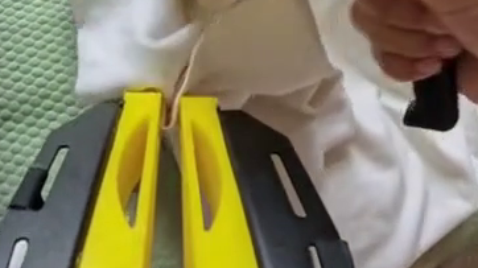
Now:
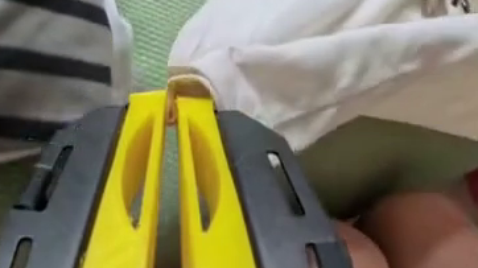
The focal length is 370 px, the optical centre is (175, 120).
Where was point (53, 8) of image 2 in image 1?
out of view
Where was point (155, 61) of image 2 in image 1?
hidden
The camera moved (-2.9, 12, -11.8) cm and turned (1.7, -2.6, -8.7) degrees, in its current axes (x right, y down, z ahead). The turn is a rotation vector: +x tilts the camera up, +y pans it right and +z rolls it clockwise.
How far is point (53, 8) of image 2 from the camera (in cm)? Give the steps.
Match in image 1: out of view, so can't triangulate
Depth by eye ≈ 19.5 cm
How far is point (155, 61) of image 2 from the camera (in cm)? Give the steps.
Match in image 1: hidden, so can't triangulate
Depth by eye ≈ 31.8 cm
